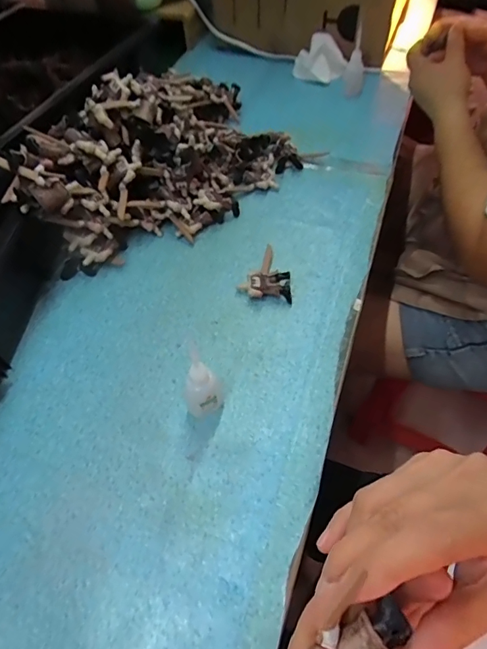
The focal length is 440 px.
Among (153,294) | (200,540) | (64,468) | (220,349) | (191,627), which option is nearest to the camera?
(191,627)

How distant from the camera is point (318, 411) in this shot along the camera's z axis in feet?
1.337

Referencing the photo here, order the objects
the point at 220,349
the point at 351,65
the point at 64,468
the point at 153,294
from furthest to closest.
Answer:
the point at 351,65 > the point at 153,294 > the point at 220,349 > the point at 64,468

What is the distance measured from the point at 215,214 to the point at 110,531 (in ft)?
1.210

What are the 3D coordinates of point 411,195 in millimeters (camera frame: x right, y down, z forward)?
(311, -238, 817)

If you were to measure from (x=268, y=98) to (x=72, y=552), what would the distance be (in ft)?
2.796

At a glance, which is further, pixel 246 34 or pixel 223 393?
pixel 246 34

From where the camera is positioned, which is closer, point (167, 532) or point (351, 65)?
point (167, 532)

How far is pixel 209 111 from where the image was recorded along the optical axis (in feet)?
2.207

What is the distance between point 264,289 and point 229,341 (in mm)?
71

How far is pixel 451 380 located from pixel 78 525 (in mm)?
601

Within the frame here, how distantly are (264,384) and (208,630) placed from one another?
202 millimetres

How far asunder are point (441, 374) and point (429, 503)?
583 mm

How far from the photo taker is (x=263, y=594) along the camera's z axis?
323 millimetres

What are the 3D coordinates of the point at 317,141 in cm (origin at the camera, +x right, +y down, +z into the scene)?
(15.6, -38.6, 92.8)

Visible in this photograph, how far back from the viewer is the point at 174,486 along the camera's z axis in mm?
370

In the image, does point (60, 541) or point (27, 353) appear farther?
point (27, 353)

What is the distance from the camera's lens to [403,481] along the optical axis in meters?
0.205

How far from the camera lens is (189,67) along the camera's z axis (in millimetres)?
867

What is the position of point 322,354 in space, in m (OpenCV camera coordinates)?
(0.080, 0.030, 0.444)

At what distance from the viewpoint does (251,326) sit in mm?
469

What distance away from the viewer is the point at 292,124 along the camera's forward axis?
36.12 inches

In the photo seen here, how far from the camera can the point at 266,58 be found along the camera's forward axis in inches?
30.86
